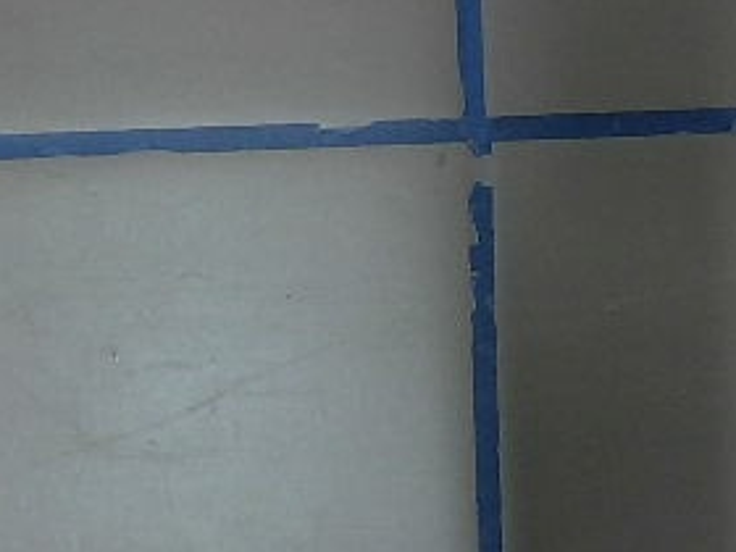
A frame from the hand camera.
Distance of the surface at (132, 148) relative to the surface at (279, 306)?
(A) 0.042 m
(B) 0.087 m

B

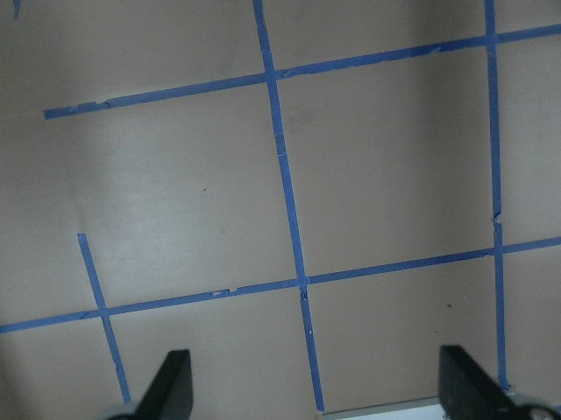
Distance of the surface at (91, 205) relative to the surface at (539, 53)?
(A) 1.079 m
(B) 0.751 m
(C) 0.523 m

C

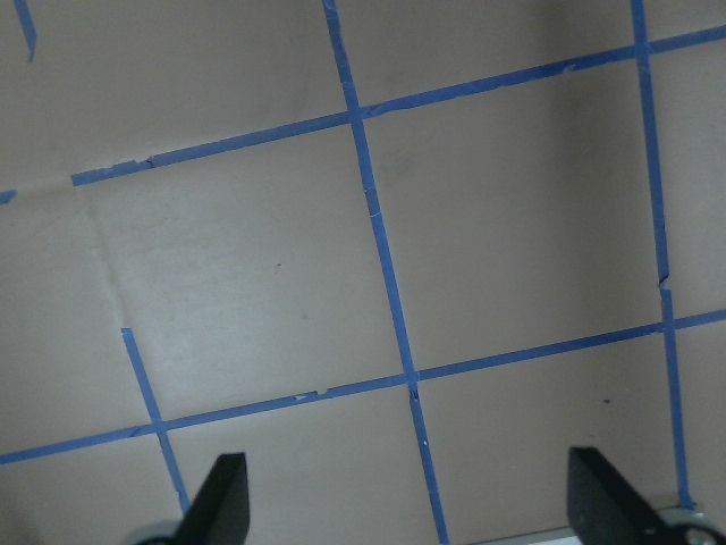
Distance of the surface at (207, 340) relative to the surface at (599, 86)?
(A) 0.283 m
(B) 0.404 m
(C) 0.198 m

B

